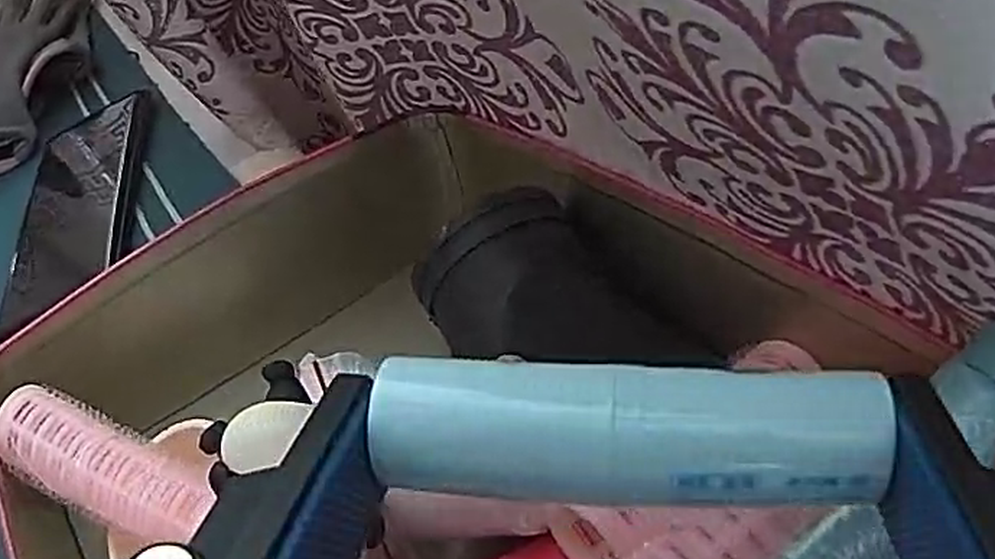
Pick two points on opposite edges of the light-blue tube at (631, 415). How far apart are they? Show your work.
Actual size ≈ 1.8 cm
Endpoints: (628, 503), (633, 367)
Size in pixels = sqrt((633 - 628)^2 + (503 - 367)^2) = 136 px
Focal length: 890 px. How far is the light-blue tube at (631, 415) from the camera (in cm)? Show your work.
Distance from the camera = focal length * actual size / size in pixels = 890 * 1.8 / 136 = 11.8 cm
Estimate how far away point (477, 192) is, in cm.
29.6
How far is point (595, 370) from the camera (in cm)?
11.5
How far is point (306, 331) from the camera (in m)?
0.29
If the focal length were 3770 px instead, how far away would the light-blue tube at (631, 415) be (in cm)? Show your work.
Distance from the camera = focal length * actual size / size in pixels = 3770 * 1.8 / 136 = 49.9 cm
